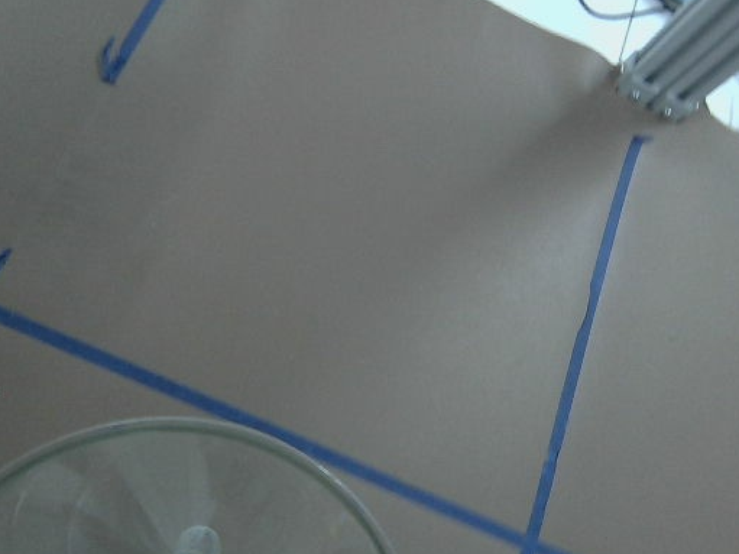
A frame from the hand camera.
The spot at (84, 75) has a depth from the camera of 0.48 m.
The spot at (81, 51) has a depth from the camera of 0.48 m.
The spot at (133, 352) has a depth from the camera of 0.43 m.
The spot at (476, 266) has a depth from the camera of 0.50 m.
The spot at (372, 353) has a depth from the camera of 0.47 m.
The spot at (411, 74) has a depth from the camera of 0.54 m.
